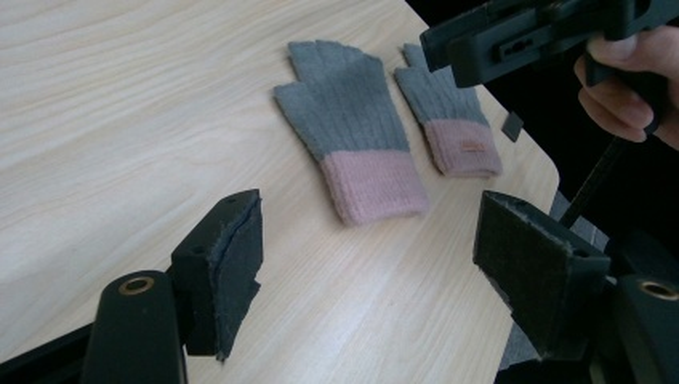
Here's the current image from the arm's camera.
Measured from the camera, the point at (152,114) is 20.6 centimeters away.
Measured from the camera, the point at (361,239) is 23.8 centimeters away.
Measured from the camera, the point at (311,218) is 22.7 centimeters away.
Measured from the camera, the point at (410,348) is 22.2 centimeters away.
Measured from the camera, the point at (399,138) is 28.0 centimeters away.
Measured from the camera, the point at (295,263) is 21.0 centimeters away.
